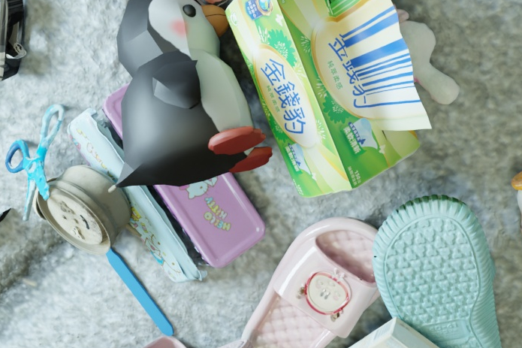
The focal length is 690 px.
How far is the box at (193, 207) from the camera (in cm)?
71.8
